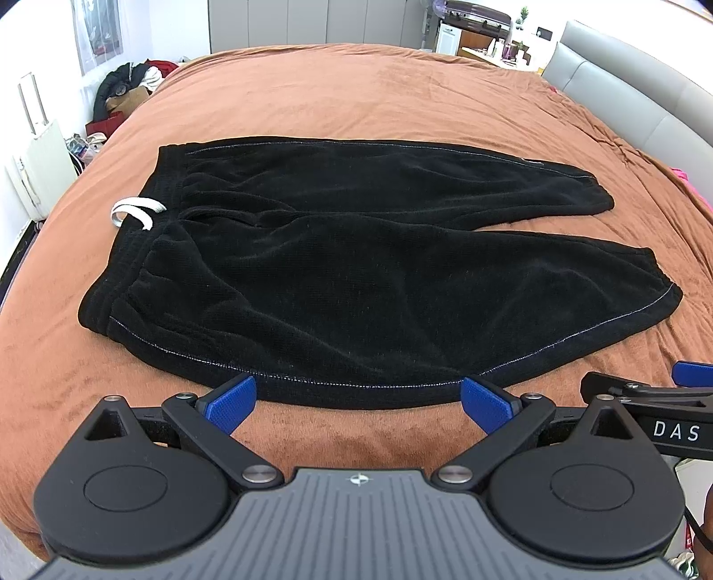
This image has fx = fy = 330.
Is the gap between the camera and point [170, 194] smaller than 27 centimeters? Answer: Nope.
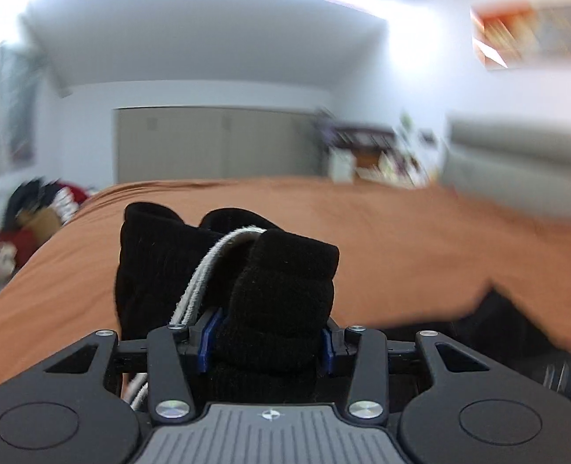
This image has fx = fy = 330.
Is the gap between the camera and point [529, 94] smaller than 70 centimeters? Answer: Nope.
